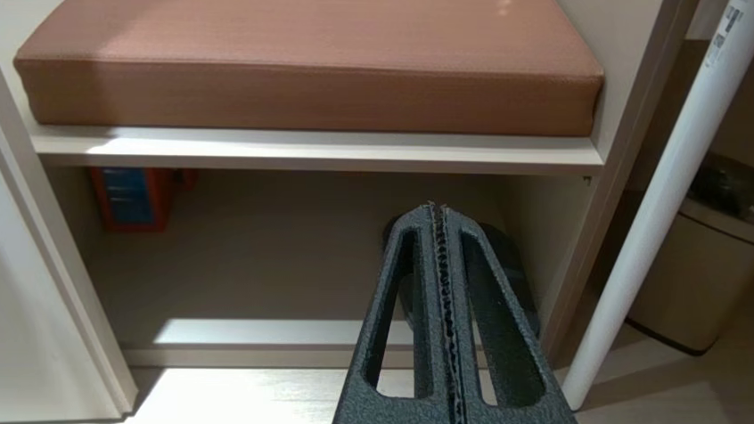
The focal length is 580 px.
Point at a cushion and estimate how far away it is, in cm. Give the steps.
Pixel: (212, 35)
Opposite edges: (34, 31), (584, 43)
Size in the image = √((584 - 34)² + (43 - 31)²) = 550 px
Physical size ≈ 66.5 cm
Distance = focal length · physical size / size in the image = 580 · 66.5 / 550 = 70.1 cm
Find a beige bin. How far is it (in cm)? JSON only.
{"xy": [739, 208], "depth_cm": 83.6}
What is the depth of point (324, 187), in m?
1.182
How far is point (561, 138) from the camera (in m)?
0.721
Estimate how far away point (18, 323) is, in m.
0.711
